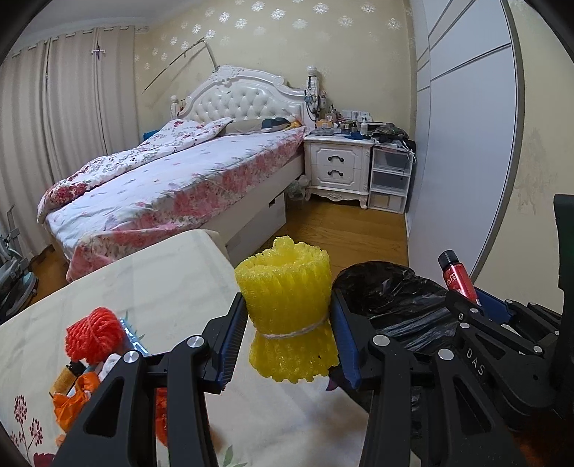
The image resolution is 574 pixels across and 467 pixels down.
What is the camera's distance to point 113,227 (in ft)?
1.627

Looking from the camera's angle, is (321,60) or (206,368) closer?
(206,368)

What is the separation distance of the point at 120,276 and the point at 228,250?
2.743 feet

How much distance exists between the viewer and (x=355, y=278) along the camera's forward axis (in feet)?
1.140

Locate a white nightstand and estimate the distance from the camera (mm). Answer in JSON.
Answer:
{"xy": [338, 164], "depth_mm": 1652}

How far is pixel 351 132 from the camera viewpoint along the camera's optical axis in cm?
165.4

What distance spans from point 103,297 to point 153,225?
416mm

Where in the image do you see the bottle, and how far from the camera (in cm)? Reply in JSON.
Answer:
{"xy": [457, 273], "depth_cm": 15.3}

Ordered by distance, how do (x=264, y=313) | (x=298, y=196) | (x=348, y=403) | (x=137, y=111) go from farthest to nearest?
(x=137, y=111) → (x=298, y=196) → (x=348, y=403) → (x=264, y=313)

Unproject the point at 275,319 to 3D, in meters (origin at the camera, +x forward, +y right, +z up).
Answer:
(0.105, -0.005, -0.042)

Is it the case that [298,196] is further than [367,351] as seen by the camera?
Yes

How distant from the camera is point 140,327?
0.214 meters

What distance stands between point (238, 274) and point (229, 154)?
1.114 meters

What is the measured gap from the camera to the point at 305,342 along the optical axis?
0.107m

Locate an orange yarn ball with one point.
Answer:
(95, 334)

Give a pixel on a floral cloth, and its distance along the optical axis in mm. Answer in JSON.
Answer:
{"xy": [137, 282], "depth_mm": 282}

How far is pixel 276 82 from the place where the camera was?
70.34 inches

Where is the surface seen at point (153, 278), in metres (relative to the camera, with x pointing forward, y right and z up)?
(0.289, -0.199, -0.066)

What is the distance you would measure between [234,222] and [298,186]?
0.754 metres

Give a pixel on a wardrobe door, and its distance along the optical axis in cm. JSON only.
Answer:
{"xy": [468, 142], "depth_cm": 44.8}

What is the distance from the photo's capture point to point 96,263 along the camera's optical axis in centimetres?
39.6

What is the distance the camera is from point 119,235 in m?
0.480

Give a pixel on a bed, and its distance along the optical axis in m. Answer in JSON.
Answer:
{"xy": [167, 179], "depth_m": 0.790}
